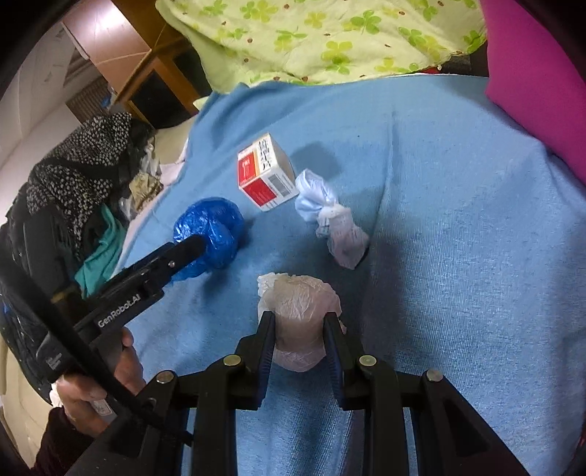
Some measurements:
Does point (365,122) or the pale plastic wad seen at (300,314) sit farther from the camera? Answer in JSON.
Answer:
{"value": "point (365,122)"}
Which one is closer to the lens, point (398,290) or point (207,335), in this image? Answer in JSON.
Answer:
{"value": "point (398,290)"}
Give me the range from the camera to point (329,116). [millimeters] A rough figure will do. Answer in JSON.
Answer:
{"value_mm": 313}
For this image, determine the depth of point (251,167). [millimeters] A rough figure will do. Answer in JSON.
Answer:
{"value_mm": 217}
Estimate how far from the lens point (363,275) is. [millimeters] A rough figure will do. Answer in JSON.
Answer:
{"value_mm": 149}
